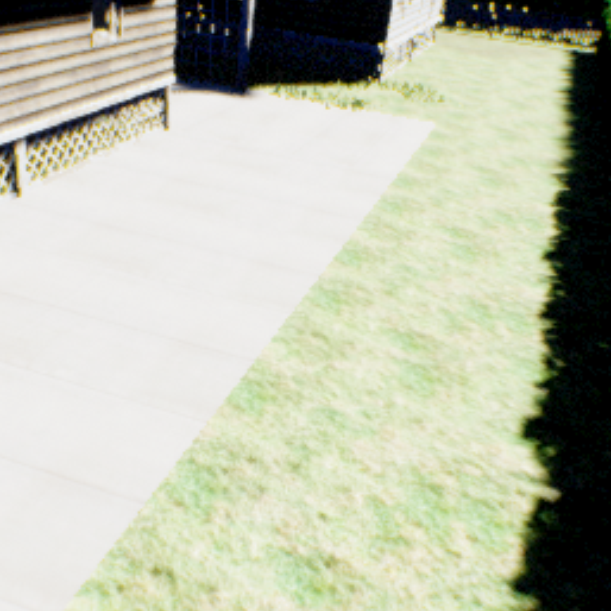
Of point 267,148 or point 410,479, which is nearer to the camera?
point 410,479

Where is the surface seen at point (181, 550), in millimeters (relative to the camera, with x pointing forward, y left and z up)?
(5725, 951, -1881)

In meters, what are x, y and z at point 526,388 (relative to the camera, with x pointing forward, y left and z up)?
(8.45, -2.44, -0.93)

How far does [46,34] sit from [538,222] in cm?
861

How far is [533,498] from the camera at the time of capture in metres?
6.79

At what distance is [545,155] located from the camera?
1773cm

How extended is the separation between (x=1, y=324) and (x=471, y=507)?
534cm

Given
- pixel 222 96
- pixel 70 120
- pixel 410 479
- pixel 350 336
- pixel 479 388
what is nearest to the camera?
pixel 410 479

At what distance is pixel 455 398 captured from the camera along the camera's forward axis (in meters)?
8.11

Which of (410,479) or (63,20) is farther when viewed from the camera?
(63,20)

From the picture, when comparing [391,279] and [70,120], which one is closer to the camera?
[391,279]

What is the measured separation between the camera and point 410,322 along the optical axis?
9.55 meters

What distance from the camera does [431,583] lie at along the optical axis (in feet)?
18.8

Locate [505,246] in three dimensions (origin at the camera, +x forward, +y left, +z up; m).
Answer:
(12.30, -3.18, 0.93)

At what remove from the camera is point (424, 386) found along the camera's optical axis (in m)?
8.24

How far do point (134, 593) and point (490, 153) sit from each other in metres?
14.3

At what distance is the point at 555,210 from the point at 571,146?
5.40 m

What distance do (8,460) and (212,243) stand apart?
5.26 meters

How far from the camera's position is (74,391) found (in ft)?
24.2

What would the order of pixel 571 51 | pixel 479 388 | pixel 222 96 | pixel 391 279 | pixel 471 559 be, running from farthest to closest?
pixel 571 51, pixel 222 96, pixel 391 279, pixel 479 388, pixel 471 559

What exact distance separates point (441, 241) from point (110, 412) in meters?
6.72

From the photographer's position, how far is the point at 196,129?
1632cm

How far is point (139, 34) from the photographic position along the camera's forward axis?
1399 centimetres
